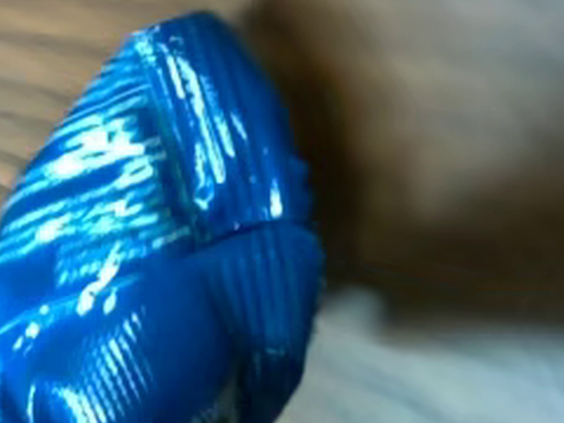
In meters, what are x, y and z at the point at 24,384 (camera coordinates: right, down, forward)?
(-0.029, 0.019, 0.082)

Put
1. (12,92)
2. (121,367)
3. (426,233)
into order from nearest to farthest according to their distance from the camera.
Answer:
(121,367) < (426,233) < (12,92)

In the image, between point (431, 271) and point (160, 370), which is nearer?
point (160, 370)

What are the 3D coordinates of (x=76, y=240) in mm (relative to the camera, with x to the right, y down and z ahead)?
(-22, 3, 79)

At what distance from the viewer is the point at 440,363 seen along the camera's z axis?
0.340 ft

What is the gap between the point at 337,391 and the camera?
0.376 feet

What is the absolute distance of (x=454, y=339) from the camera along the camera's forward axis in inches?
3.99

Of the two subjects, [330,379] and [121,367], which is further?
[330,379]

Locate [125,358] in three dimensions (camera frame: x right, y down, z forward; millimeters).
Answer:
(-16, 15, 76)

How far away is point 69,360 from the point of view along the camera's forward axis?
78mm

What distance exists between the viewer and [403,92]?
0.298 feet

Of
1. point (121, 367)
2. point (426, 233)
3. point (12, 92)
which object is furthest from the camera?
point (12, 92)

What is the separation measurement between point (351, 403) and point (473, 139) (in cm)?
4.5

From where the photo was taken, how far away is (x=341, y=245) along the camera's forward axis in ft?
0.339

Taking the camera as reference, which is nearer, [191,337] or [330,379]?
[191,337]

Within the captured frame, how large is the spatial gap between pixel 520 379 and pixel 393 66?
0.042m

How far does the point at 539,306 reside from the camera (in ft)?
0.308

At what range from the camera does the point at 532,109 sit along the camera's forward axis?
0.085m

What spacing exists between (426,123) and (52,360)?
0.050 metres

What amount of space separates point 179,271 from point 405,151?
0.033 metres

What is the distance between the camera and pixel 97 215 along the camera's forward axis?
0.078m

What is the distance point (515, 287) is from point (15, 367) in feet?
0.194
